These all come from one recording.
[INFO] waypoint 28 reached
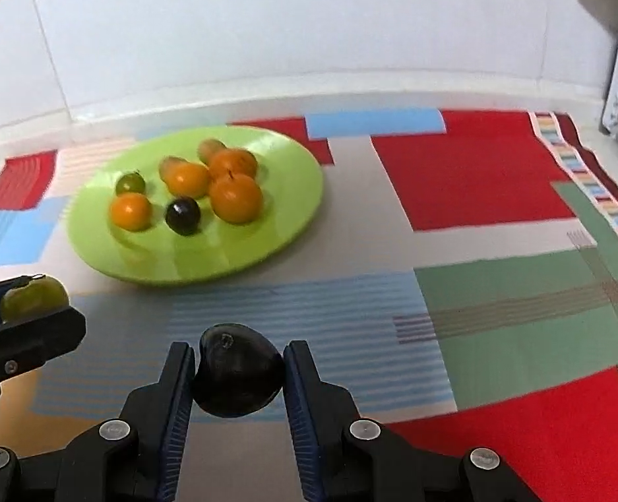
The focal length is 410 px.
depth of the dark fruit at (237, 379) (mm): 108
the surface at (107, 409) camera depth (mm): 202
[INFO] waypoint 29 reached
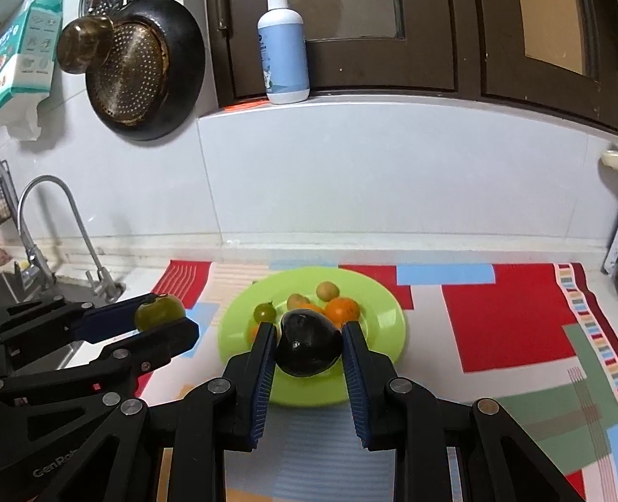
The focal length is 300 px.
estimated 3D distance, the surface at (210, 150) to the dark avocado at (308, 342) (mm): 359
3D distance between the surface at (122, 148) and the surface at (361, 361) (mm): 495
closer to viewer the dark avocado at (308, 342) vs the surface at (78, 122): dark avocado at (308, 342)
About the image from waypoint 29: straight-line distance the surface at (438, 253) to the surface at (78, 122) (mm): 654
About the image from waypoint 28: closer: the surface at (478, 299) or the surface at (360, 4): surface at (478, 299)
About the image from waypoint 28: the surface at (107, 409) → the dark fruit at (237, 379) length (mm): 145
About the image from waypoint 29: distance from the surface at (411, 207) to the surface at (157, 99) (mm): 376
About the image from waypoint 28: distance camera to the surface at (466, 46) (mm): 402
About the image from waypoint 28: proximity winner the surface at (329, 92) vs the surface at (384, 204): surface at (384, 204)
